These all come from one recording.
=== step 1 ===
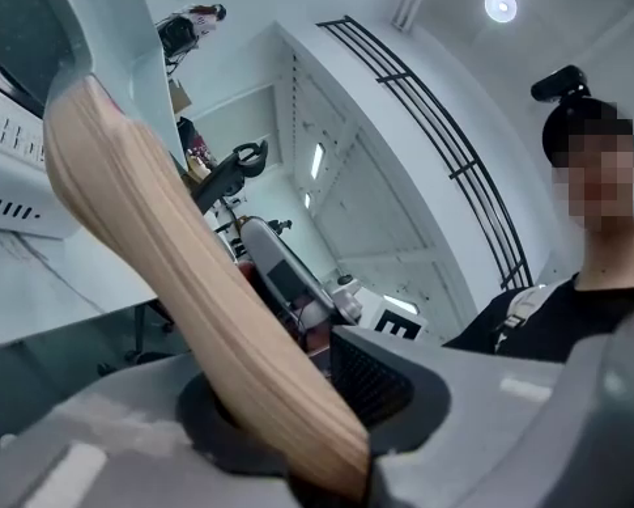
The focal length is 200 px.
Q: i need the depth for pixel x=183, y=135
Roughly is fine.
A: 2.3 meters
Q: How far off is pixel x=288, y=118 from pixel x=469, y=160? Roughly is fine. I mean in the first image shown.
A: 3.4 meters
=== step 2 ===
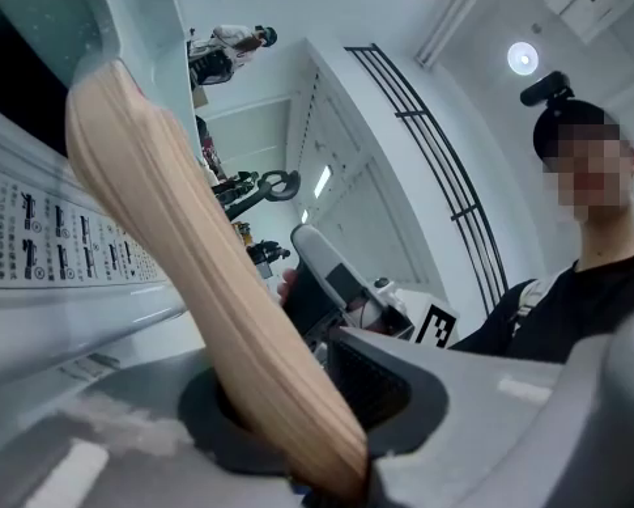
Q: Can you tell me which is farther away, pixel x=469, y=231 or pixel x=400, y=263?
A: Pixel x=400, y=263
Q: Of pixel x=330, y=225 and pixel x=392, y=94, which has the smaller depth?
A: Pixel x=392, y=94
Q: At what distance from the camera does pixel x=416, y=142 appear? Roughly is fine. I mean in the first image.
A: 1.8 meters
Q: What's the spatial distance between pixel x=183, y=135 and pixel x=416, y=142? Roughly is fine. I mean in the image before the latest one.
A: 3.2 meters
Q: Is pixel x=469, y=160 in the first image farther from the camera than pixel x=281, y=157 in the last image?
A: No
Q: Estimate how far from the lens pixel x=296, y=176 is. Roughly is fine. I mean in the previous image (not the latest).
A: 4.0 meters
